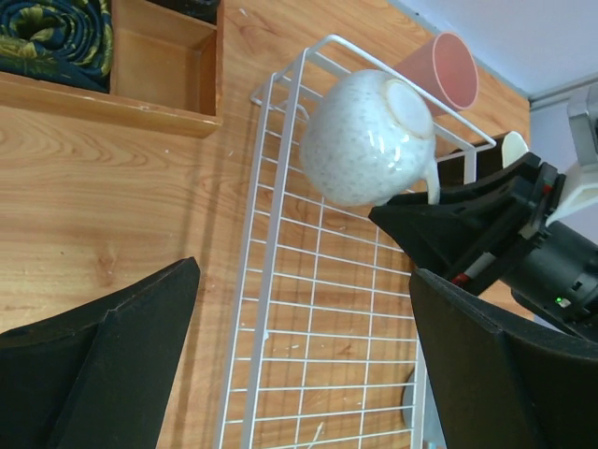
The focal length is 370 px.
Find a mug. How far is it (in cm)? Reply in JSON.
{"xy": [368, 142], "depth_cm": 24.2}
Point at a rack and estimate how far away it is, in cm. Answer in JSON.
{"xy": [324, 350], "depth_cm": 42.6}
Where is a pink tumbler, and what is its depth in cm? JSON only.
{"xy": [428, 67], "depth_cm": 38.1}
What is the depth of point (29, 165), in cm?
27.7
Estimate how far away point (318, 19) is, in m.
0.460
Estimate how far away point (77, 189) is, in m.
0.295
